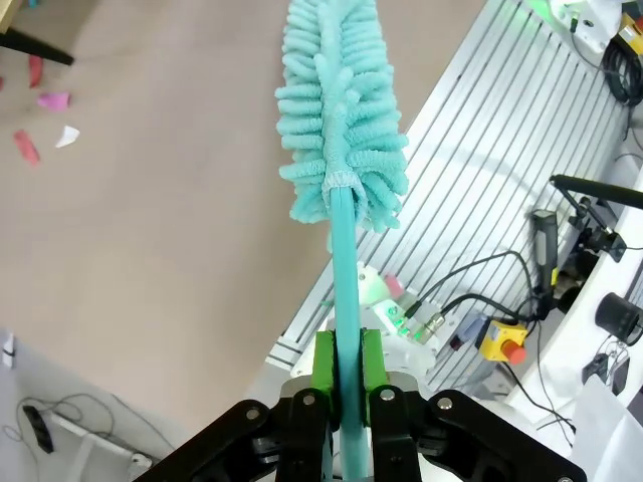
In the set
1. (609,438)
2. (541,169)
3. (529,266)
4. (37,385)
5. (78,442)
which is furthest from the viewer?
(78,442)

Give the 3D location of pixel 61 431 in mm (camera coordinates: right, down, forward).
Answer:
(-1416, 986, 1416)

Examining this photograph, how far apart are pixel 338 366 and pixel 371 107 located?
11.2 centimetres

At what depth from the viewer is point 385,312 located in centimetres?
58.9

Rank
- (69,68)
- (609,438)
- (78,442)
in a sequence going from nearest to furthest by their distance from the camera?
(69,68) → (609,438) → (78,442)

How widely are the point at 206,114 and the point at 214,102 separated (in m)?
0.016

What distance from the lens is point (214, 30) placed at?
337 millimetres

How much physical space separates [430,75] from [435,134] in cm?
17.3

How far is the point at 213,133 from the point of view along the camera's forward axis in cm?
37.1

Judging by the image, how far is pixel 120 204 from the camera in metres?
0.375

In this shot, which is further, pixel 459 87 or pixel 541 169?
pixel 541 169

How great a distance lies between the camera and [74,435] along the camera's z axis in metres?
1.433

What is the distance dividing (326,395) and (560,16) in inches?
30.49

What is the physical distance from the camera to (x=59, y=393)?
135.4 centimetres

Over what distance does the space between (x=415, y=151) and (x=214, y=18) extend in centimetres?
35.9

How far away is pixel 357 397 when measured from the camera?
12.7 centimetres

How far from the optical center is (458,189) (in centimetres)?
58.4

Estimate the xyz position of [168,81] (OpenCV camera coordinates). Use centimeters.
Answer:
(-17.1, -18.2, 34.5)

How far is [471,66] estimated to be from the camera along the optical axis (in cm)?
52.7

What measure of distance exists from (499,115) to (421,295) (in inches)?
13.71

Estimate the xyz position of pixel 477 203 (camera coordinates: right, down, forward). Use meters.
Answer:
(0.267, -0.078, 0.597)

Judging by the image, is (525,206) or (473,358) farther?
(473,358)

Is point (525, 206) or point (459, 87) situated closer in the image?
point (459, 87)
